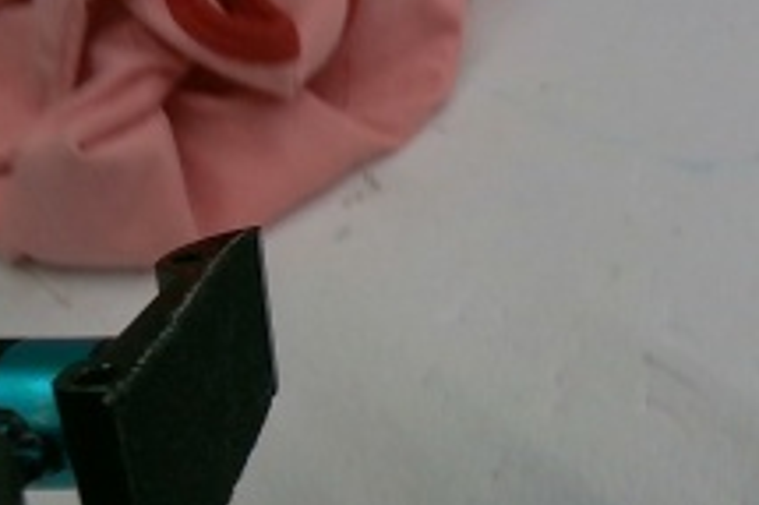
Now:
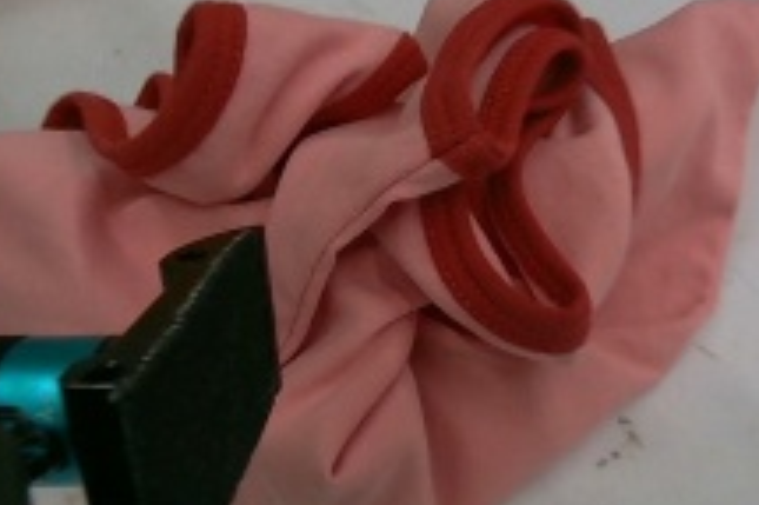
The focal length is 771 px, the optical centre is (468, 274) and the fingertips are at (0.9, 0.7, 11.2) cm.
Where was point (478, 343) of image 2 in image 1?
[225, 98]
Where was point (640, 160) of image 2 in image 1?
out of view
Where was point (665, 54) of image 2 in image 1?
out of view
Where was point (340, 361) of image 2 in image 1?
[99, 96]
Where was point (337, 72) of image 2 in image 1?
out of view
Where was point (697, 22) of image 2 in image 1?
out of view
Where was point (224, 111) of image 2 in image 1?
out of view
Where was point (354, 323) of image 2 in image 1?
[110, 70]
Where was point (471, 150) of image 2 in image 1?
out of view
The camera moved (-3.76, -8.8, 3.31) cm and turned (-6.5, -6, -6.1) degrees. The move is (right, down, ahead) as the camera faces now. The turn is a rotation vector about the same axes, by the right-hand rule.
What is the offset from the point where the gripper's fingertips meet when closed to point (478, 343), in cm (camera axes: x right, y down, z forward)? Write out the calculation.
Same point in image 1: (225, 98)
Lens distortion: small
Without the rotation = (225, 98) rotated by (6.5, 6, 6.1) degrees = (329, -12)
Parallax in y = -12 − 343 = -355 px
Pixels from centre = -12 − 274 = -286 px
Depth = (focal length × move down − pixels from centre × move ahead) / parallax = (771 × (-8.8) − (-286) × 3.31) / (-355) = (-6784.8 − (-946.66)) / (-355) = -5838.14 / (-355) = 16.4 cm
Right of the camera = (x − centre x) × depth / focal length = (478 − 468) × 16.4 / 771 = 0.2 cm
Down from the camera = (y − centre y) × depth / focal length = (343 − 274) × 16.4 / 771 = 1.5 cm
From the fingertips = (right, down, depth) − fingertips = (0.2, 1.5, 16.4) − (0.9, 0.7, 11.2) = (-0.7, 0.8, 5.2) cm
Between the fingers? no
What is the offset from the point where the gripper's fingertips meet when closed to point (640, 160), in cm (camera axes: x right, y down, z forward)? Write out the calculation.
Same point in image 1: out of view, so can't triangulate
Depth ≈ 17.7 cm
Right of the camera = (x − centre x) × depth / focal length = (640 − 468) × 17.7 / 771 = 3.9 cm
Down from the camera = (y − centre y) × depth / focal length = (160 − 274) × 17.7 / 771 = -2.6 cm
From the fingertips = (right, down, depth) − fingertips = (3.9, -2.6, 17.7) − (0.9, 0.7, 11.2) = (3.0, -3.3, 6.5) cm
Between the fingers? no
